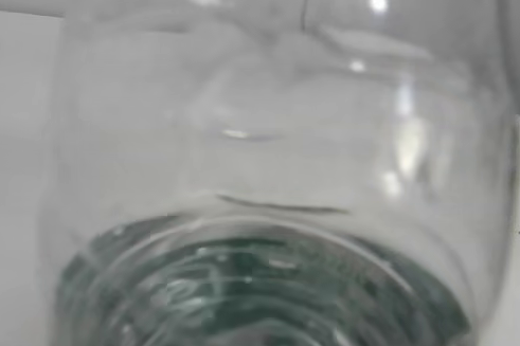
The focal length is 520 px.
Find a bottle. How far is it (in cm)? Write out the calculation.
Pixel: (275, 222)
Edges: (40, 232), (508, 232)
Size in pixels = 508 - 40 = 468 px
Actual size ≈ 24.7 cm
Distance from the camera = focal length · actual size / size in pixels = 520 · 24.7 / 468 = 27.4 cm
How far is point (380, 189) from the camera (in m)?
0.316
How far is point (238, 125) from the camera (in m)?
0.386
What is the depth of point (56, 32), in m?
0.619
